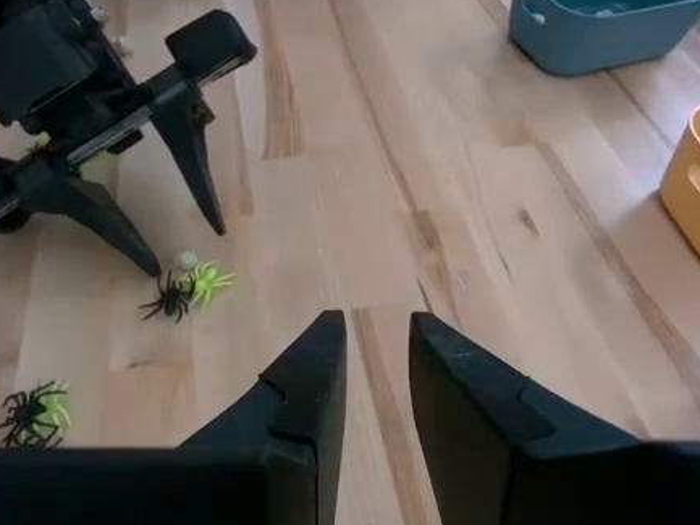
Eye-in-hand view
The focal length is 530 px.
- closer to viewer the spot at pixel [28, 430] vs the spot at pixel [500, 102]: spot at pixel [28, 430]
- the spot at pixel [422, 354] depth value (cm): 9.4
- deeper object, the spot at pixel [175, 370] vs the spot at pixel [293, 214]: spot at pixel [293, 214]
- depth gap the spot at pixel [301, 65] vs the spot at pixel [382, 466] (cm): 18.0
- the spot at pixel [293, 214]–the spot at pixel [175, 370] distance (cm): 12.1
